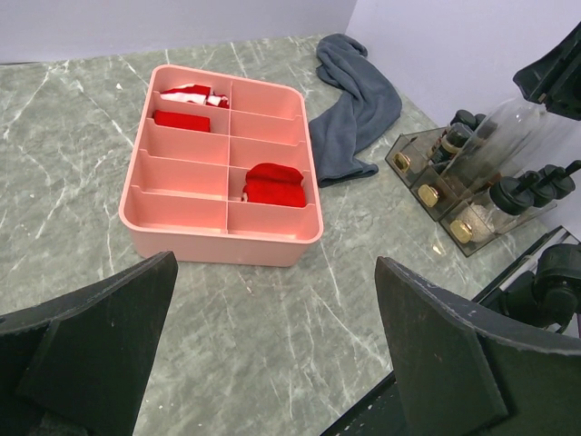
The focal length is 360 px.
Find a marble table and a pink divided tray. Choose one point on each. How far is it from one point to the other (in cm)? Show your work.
Marble table: pixel (72, 137), depth ≈ 52.2 cm
Pink divided tray: pixel (226, 245), depth ≈ 42.1 cm
Gap in the image plane ≈ 29.1 cm
Depth gap = 52.2 - 42.1 = 10.1 cm
Distance = sqrt(gap in the image plane^2 + depth gap^2) = sqrt(29.1^2 + 10.1^2) = 30.8 cm
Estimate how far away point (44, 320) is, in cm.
7.6
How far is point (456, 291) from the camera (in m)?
0.551
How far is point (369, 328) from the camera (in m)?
0.475
